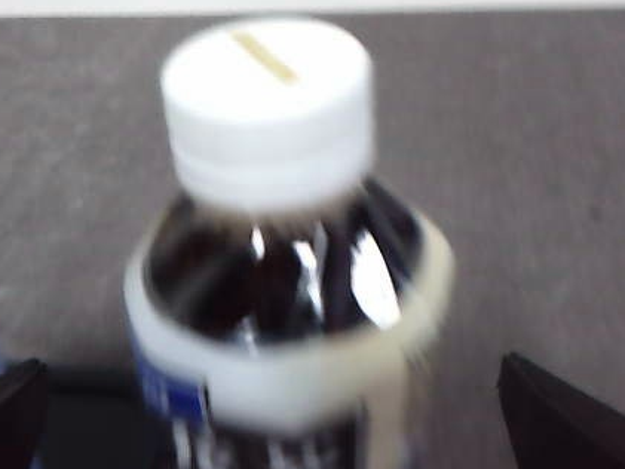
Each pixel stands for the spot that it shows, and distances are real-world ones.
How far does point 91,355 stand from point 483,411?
0.608 feet

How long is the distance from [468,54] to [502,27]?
5.7cm

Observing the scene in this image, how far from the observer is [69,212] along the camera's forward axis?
1.352 feet

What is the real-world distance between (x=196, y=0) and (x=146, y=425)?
450 millimetres

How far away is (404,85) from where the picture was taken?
20.08 inches

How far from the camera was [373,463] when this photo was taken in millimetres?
121

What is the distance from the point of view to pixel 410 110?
48.1cm

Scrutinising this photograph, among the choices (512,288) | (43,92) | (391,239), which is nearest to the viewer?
(391,239)

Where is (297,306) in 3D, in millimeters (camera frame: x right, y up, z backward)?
(-2, -11, -103)

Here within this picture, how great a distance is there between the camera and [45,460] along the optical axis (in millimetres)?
281

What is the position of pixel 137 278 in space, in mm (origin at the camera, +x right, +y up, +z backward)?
(-31, -8, -117)

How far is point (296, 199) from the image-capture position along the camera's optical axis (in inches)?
3.96

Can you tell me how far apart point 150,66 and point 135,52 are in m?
0.033

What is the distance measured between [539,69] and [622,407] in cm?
30.1

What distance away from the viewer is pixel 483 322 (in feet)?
1.086

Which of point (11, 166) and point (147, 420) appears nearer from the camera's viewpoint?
point (147, 420)

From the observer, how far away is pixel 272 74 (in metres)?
0.100

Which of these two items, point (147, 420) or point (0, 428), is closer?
point (0, 428)

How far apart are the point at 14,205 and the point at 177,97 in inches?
14.25

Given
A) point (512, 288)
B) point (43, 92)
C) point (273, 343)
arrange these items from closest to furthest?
point (273, 343) → point (512, 288) → point (43, 92)

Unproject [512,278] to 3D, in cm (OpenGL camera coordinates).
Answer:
(10.2, -2.2, -35.2)

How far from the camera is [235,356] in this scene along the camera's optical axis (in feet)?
0.337

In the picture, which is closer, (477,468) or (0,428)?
(0,428)
